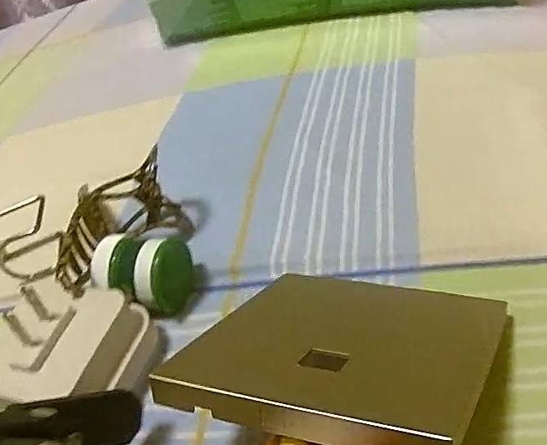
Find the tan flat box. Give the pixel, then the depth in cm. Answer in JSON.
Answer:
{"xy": [343, 361], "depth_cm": 15.1}

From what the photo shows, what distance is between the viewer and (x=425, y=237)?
24.7 cm

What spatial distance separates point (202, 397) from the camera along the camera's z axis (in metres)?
0.152

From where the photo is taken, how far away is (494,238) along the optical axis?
23.8 cm

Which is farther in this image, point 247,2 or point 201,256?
point 247,2

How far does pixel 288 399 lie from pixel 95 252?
138 mm

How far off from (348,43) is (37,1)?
1.364 metres

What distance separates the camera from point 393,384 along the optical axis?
5.52 inches

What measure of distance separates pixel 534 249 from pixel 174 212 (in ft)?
0.521

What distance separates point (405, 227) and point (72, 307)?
0.448 ft

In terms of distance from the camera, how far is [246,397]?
0.141 m

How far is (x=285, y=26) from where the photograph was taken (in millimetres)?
443

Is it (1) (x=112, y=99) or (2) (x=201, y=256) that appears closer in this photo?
(2) (x=201, y=256)

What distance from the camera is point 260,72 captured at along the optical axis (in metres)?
0.393

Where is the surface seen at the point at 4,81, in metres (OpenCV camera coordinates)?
(-0.246, -0.140, 0.534)

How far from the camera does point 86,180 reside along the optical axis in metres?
0.352

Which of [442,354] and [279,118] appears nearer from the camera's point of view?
[442,354]

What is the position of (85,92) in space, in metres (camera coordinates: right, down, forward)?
(-0.139, -0.102, 0.449)
